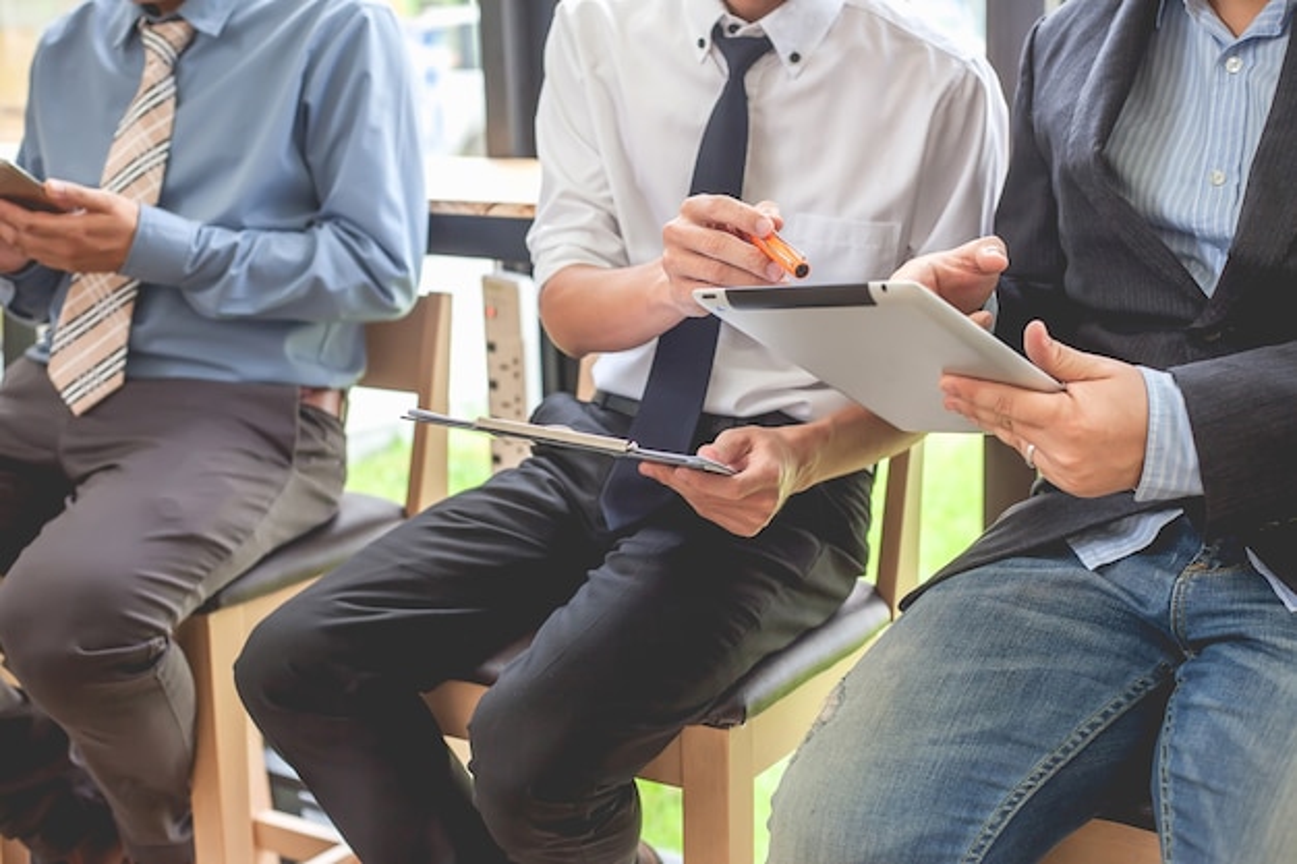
**Question:** Measure the white tablet computer at (877, 344) to the chair seat at (769, 668), straight line. Answer in metres. Round it. Return JSON.
**Answer:** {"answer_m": 0.3}

**Question:** How far off is the navy blue necktie at (693, 332) from the surface at (427, 330)? Answer in metres. Round it. Return JSON.
**Answer:** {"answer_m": 0.4}

**Question:** The surface at (268, 85) and the chair seat at (769, 668): which is further from the camera? Return JSON.
**Answer:** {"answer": "surface at (268, 85)"}

**Question:** how much farther is the navy blue necktie at (693, 332) compared to the white tablet computer at (877, 344)
Answer in metres. Round it. Return JSON.
**Answer:** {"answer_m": 0.3}

**Question:** So how far away from us is the surface at (216, 307) in this picture? Answer in metres. Round it. Return JSON.
**Answer:** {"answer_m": 2.2}

**Question:** Taking 3 metres as the threshold, is the surface at (241, 255) beyond it from the camera? Return JSON.
**Answer:** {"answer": false}

